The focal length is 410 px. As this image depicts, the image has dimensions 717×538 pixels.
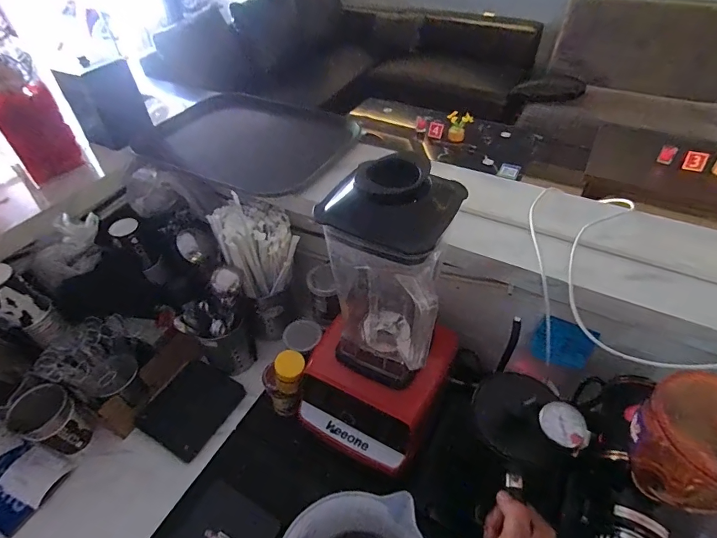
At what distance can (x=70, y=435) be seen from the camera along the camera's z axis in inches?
25.20

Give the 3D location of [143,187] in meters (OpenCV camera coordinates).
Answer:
(-0.387, -0.147, 0.733)

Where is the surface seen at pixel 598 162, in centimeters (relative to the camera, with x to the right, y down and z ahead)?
(107.0, -47.7, 181.5)

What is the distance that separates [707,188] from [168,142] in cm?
212.1

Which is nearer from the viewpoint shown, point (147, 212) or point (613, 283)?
point (613, 283)

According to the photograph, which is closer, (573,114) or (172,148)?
(172,148)

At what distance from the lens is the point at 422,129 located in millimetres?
2114

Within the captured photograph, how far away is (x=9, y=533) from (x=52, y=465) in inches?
3.73

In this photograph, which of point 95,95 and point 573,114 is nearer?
point 95,95

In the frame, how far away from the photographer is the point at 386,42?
2.617 m

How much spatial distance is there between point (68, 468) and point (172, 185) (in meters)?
0.493

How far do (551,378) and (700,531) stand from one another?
23.0 centimetres

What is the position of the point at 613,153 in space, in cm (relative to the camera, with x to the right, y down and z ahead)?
(111.0, -50.2, 177.3)

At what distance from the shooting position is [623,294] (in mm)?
534

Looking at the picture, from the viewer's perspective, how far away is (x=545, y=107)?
2.336 meters

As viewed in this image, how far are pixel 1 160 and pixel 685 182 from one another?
7.710 feet

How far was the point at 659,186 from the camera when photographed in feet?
5.824

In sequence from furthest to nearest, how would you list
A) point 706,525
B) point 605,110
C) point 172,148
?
point 605,110
point 172,148
point 706,525

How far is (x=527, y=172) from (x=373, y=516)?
211.7cm

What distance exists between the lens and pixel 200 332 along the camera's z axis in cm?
70.5

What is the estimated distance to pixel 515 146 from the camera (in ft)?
7.066

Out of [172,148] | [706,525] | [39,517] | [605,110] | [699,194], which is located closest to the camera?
[706,525]

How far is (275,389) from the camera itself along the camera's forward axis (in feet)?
2.100
